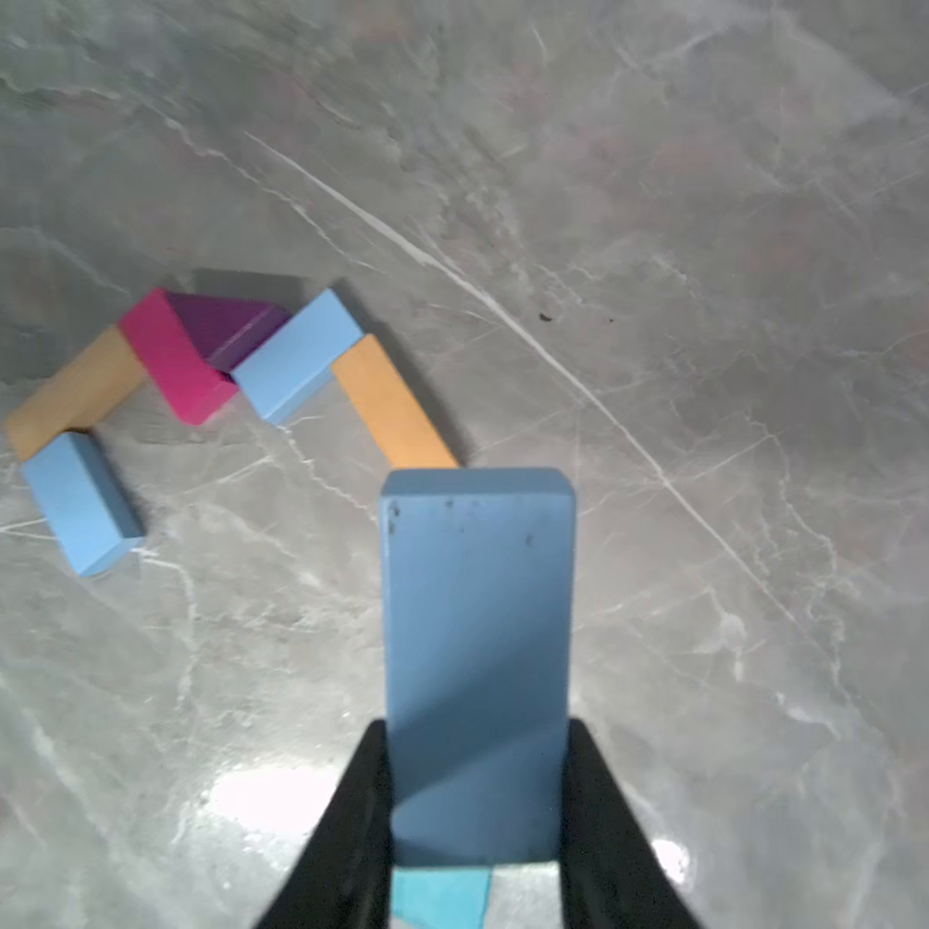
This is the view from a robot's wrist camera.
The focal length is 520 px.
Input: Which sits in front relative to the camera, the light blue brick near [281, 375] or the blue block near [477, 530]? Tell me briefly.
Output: The blue block is nearer.
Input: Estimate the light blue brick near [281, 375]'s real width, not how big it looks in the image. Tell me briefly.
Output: I'd estimate 3.3 centimetres.
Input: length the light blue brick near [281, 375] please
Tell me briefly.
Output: I'd guess 6.1 centimetres.
